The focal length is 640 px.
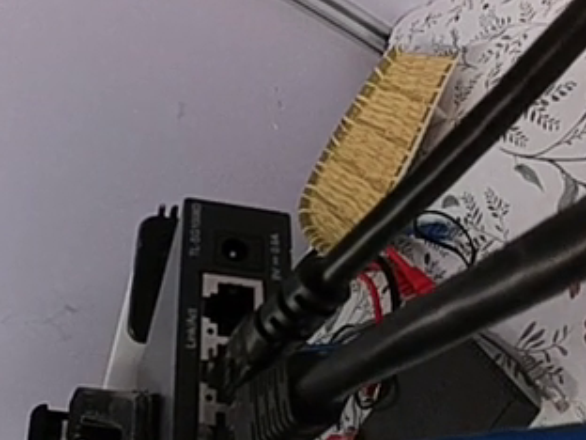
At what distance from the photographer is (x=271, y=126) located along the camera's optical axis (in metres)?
0.74

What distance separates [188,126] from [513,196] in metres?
0.39

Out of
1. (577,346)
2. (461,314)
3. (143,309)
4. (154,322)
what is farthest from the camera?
(577,346)

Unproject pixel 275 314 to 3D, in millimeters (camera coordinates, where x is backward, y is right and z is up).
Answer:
(-100, -3, -15)

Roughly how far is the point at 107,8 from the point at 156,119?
0.14 meters

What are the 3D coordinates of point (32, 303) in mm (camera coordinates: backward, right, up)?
(-630, -273, -85)

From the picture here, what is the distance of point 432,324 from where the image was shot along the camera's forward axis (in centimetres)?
6.5

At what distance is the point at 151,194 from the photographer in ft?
2.23

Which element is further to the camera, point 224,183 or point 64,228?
point 224,183

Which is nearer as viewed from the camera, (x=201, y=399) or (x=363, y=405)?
(x=201, y=399)

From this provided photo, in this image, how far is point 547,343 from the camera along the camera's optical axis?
347mm

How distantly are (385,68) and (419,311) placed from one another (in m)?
0.59

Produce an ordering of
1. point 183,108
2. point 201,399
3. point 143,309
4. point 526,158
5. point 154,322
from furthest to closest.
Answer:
point 183,108 → point 526,158 → point 143,309 → point 154,322 → point 201,399

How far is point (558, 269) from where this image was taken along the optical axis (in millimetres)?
52

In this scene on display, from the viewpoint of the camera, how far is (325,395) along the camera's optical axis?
0.268 ft

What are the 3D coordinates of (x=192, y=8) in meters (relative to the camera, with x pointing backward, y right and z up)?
(-0.698, -0.111, 0.242)

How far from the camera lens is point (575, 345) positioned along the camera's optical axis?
0.33 metres

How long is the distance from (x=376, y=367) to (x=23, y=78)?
2.121 ft

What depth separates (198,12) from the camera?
701 mm

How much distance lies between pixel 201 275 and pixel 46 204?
55.8cm

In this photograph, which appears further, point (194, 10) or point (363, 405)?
point (194, 10)

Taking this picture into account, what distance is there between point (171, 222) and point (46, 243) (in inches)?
17.64

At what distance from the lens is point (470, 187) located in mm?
478
